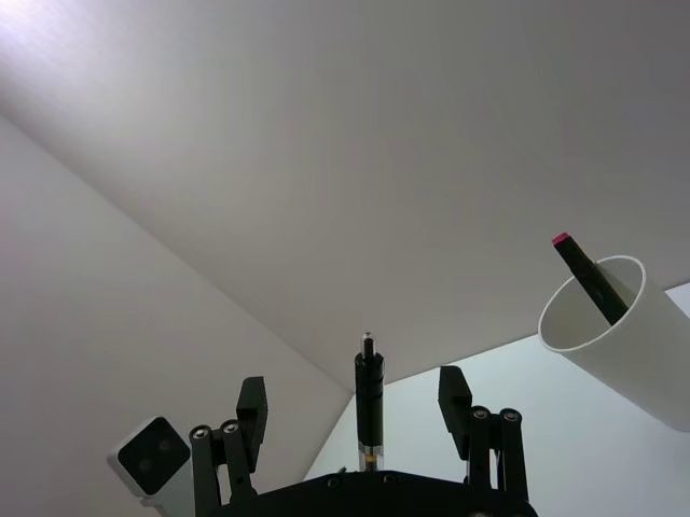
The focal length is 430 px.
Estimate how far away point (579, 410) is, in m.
0.395
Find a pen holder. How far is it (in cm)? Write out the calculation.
Location: (638, 355)
Opposite edges: (607, 384), (664, 294)
Span in pixels = √((664 - 607)² + (384 - 294)²) = 107 px
True span ≈ 7.1 cm
Depth = focal length · true span / span in pixels = 430 · 7.1 / 107 = 28.5 cm
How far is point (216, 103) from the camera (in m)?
0.539
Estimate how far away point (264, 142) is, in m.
0.546
